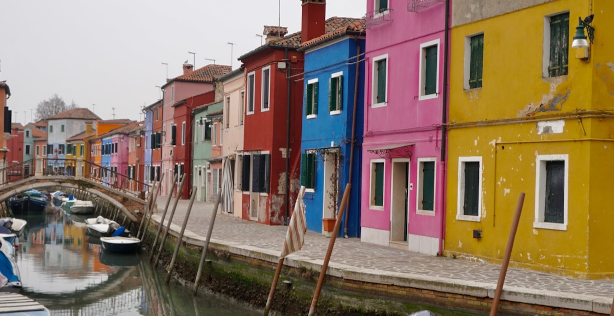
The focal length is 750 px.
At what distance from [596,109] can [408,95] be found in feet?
18.7

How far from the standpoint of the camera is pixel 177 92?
157 ft

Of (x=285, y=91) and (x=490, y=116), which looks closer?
(x=490, y=116)

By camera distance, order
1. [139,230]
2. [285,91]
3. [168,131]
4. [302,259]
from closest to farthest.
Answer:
[302,259] → [285,91] → [139,230] → [168,131]

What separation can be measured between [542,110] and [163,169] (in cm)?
4054

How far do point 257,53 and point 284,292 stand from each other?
13410mm

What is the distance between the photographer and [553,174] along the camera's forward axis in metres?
13.2

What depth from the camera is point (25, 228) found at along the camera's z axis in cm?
3939

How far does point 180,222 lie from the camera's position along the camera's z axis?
26.7 m

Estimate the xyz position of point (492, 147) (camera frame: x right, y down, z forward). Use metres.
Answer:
(3.59, -0.21, 14.56)

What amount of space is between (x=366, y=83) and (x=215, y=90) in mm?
24817

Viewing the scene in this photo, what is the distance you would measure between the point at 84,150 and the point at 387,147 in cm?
6539

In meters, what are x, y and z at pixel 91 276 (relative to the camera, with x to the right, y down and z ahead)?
(-6.94, 3.83, 24.14)

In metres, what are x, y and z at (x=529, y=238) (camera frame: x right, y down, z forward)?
(3.97, 1.44, 13.47)

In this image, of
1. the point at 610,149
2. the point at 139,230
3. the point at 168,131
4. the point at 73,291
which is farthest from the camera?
the point at 168,131

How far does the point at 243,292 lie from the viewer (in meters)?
16.8

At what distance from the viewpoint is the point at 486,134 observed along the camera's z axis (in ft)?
48.4

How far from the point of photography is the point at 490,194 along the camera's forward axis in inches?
572

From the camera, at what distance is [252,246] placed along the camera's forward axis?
17907mm

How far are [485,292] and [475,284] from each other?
367 millimetres

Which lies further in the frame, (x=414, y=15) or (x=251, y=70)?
(x=251, y=70)

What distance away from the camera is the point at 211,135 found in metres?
41.1

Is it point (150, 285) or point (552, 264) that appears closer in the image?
point (552, 264)
